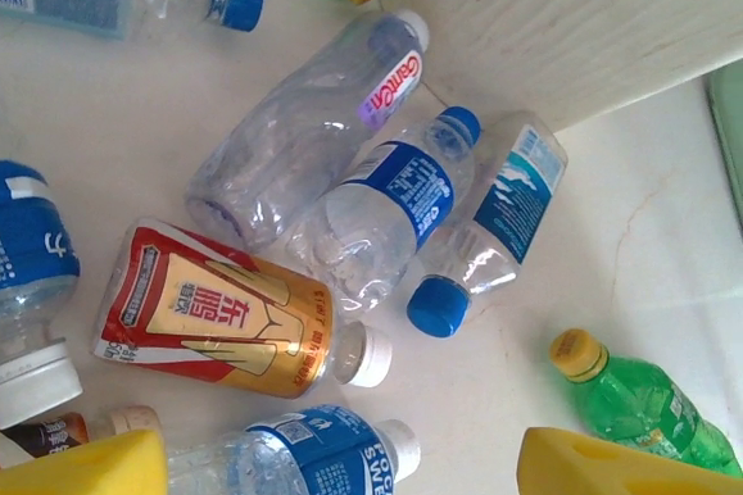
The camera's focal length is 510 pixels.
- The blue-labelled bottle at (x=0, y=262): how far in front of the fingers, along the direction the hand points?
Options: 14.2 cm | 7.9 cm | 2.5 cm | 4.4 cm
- 7.9 cm
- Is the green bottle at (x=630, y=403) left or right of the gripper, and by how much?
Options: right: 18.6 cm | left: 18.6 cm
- right: 18.6 cm
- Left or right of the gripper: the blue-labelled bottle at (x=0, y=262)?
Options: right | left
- left
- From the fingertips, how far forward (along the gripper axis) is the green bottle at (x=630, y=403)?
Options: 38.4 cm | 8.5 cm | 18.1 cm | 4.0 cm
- 18.1 cm
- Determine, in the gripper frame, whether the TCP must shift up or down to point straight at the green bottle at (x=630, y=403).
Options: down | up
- down
